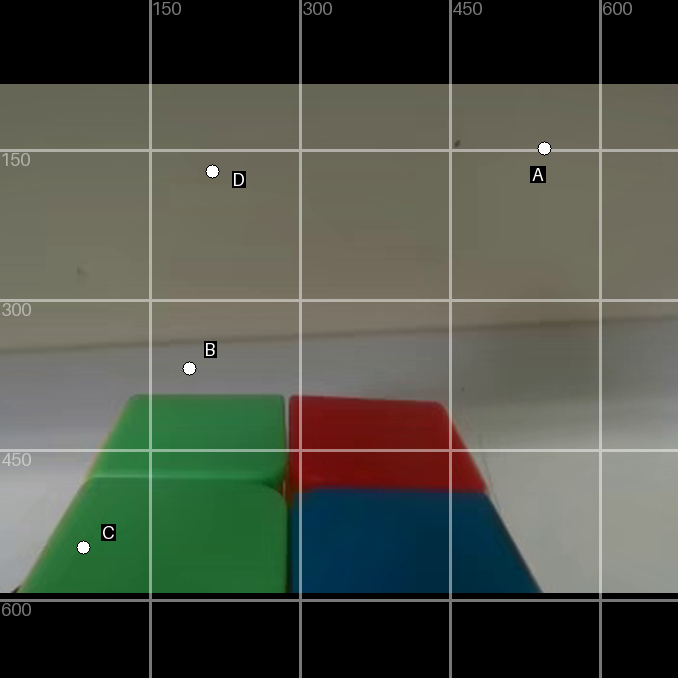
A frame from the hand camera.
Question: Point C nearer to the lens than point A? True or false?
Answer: true

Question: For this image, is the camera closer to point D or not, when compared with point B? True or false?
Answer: true

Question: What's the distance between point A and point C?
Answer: About 22.1 centimeters.

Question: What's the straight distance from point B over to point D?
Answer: Close to 9.4 centimeters.

